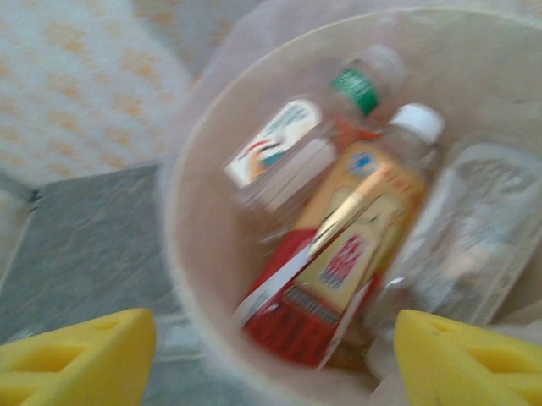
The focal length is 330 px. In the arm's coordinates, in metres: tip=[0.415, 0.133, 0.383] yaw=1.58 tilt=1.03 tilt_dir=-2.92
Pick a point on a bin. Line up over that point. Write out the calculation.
Bin: pixel (475, 61)
Spot straight below the gripper: (376, 378)
Gap right in the picture ≈ 0.119 m
Gap up in the picture ≈ 0.186 m
Picture right, in the arm's axes = (cos(yaw), sin(yaw)) = (cos(1.58), sin(1.58)) = (-0.009, 1.000)
Picture up, in the arm's axes = (-sin(yaw), cos(yaw)) = (-1.000, -0.009)
Move = gap right · picture right + gap up · picture up = 0.119 · (-0.009, 1.000) + 0.186 · (-1.000, -0.009) = (-0.187, 0.117) m
Target = tip + move = (0.415, 0.133) + (-0.187, 0.117) = (0.228, 0.250) m
Length of the move = √((-0.187)² + 0.117²) = 0.221 m
Lined up to begin with (within 0.02 m)? 0.221 ≥ 0.02, so no
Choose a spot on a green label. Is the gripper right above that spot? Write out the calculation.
Green label: pixel (351, 82)
Spot straight below the gripper: (376, 378)
Gap right in the picture ≈ 0.032 m (as if seen from straight overhead; perspective puts the point's pixel left of the landing spot)
Gap up in the picture ≈ 0.182 m
Picture right, in the arm's axes = (cos(yaw), sin(yaw)) = (cos(1.58), sin(1.58)) = (-0.009, 1.000)
Picture up, in the arm's axes = (-sin(yaw), cos(yaw)) = (-1.000, -0.009)
Move = gap right · picture right + gap up · picture up = 0.032 · (-0.009, 1.000) + 0.182 · (-1.000, -0.009) = (-0.182, 0.030) m
Target = tip + move = (0.415, 0.133) + (-0.182, 0.030) = (0.233, 0.163) m
Length of the move = √((-0.182)² + 0.030²) = 0.184 m
Lined up (within 0.02 m)? 0.184 ≥ 0.02, so no
